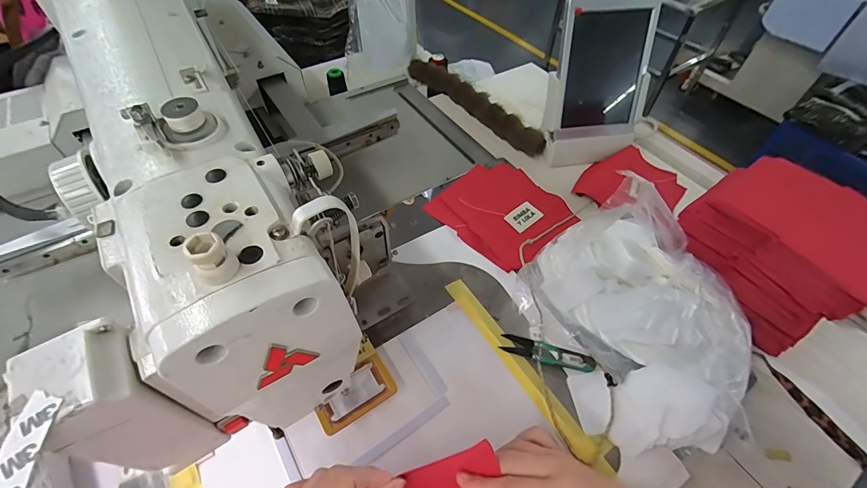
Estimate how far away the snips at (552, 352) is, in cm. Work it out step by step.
Edge pixels: (501, 334), (597, 365)
True span ≈ 11.5 cm
Span in pixels = √((597 - 501)² + (365 - 334)²) = 101 px
Focal length ≈ 380 px
Distance = focal length × true span / span in pixels = 380 × 11.5 / 101 = 43.3 cm
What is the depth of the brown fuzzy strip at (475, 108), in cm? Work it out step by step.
Edge pixels: (410, 61), (543, 151)
True span ≈ 31.7 cm
Span in pixels = √((543 - 410)² + (151 - 61)²) = 161 px
Distance = focal length × true span / span in pixels = 380 × 31.7 / 161 = 74.8 cm
